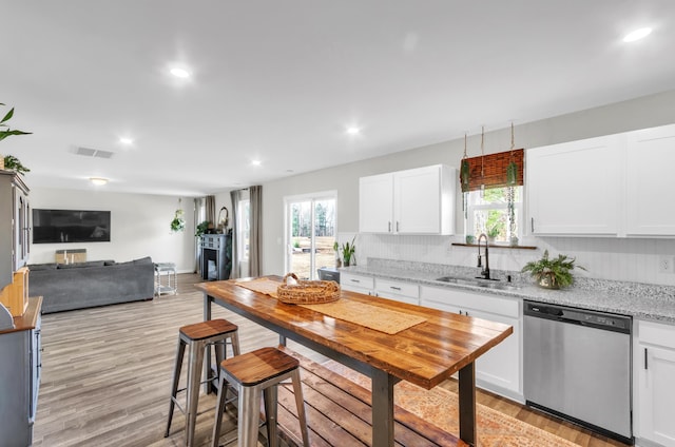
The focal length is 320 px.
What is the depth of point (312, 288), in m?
1.988
